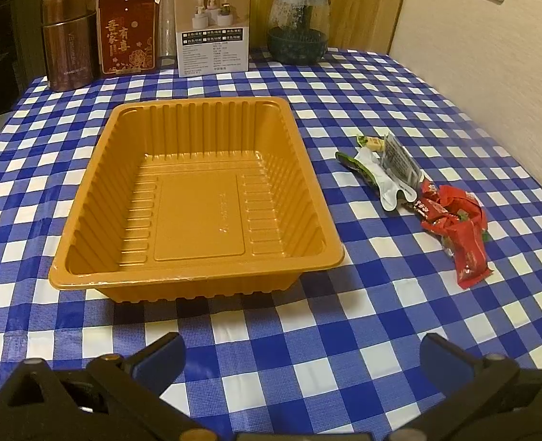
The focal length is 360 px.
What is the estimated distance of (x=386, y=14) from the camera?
752 millimetres

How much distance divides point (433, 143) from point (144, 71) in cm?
54.2

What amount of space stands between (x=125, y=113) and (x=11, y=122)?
29.8cm

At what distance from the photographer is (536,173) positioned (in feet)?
1.569

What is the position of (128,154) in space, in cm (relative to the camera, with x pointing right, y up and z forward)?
(-17.4, 8.2, 40.7)

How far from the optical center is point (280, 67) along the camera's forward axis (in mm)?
676

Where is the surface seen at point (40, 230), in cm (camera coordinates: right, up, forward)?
(-25.1, -0.5, 33.0)

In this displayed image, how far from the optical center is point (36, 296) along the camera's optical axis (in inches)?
10.71

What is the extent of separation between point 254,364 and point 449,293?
7.73 inches

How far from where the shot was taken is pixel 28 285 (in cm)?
27.8

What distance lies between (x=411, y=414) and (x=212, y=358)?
15.8cm

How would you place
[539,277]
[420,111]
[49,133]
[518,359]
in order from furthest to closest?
[420,111] → [49,133] → [539,277] → [518,359]

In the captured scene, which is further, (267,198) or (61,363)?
(267,198)

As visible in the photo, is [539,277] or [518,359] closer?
[518,359]

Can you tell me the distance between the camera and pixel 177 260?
0.321 metres

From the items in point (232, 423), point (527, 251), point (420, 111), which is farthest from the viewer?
point (420, 111)

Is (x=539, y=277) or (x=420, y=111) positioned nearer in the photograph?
(x=539, y=277)

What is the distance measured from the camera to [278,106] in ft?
1.374

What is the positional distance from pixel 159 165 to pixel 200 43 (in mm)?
304

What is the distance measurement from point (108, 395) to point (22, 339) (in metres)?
0.249

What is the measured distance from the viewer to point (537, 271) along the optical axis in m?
0.334

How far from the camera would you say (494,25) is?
49.5 centimetres

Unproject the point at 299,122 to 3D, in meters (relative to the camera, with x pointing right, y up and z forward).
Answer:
(0.041, 0.146, 0.518)
